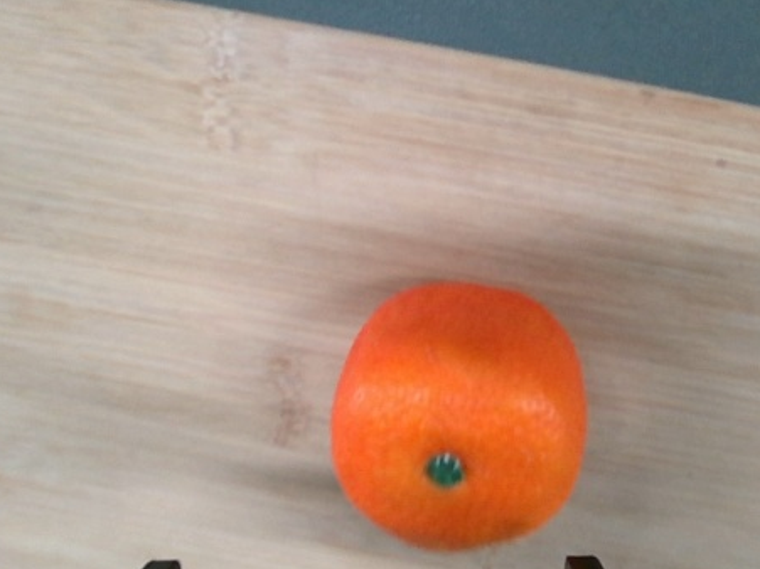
how wide the orange is, in cm? The orange: about 6.3 cm.
Estimate the camera's range to the orange. Report lengths in cm. The camera is 15.0 cm from the orange.
How far does the cutting board lie from the point of view of this shot, in cm? Close to 18.7 cm.
